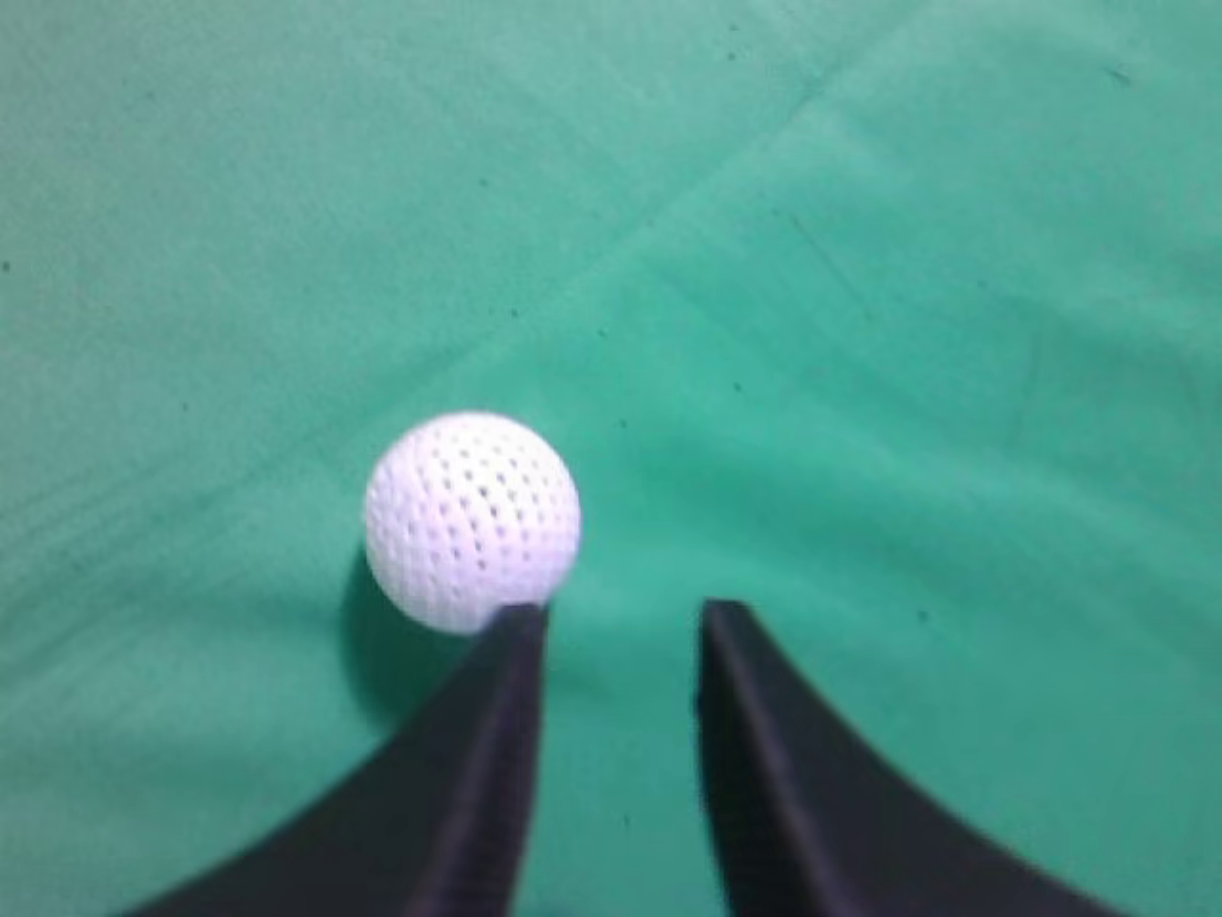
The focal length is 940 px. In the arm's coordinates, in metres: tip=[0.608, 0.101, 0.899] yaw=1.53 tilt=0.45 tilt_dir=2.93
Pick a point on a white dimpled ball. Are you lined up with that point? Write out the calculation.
White dimpled ball: at (472, 511)
Going straight down, the gripper lands at: (590, 600)
Error right in the image: about -0.024 m
Error up in the image: about 0.020 m
Image right, in the arm's axes = (cos(yaw), sin(yaw)) = (cos(1.53), sin(1.53)) = (0.041, 0.999)
Image up, in the arm's axes = (-sin(yaw), cos(yaw)) = (-0.999, 0.041)
Move = error right * image right + error up * image up = -0.024 * (0.041, 0.999) + 0.020 * (-0.999, 0.041) = (-0.021, -0.023) m
Target = tip + move = (0.608, 0.101) + (-0.021, -0.023) = (0.587, 0.078) m
Length of the move = sqrt((-0.021)^2 + (-0.023)^2) = 0.031 m
Lined up (within 0.02 m)? 0.031 >= 0.02, so no
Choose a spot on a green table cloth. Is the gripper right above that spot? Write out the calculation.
Green table cloth: at (846, 285)
Going straight down, the gripper lands at: (590, 600)
Error right in the image: about 0.057 m
Error up in the image: about 0.071 m
Image right, in the arm's axes = (cos(yaw), sin(yaw)) = (cos(1.53), sin(1.53)) = (0.041, 0.999)
Image up, in the arm's axes = (-sin(yaw), cos(yaw)) = (-0.999, 0.041)
Move = error right * image right + error up * image up = 0.057 * (0.041, 0.999) + 0.071 * (-0.999, 0.041) = (-0.069, 0.060) m
Target = tip + move = (0.608, 0.101) + (-0.069, 0.060) = (0.539, 0.161) m
Length of the move = sqrt((-0.069)^2 + 0.060^2) = 0.091 m
Lined up (within 0.02 m)? 0.091 >= 0.02, so no
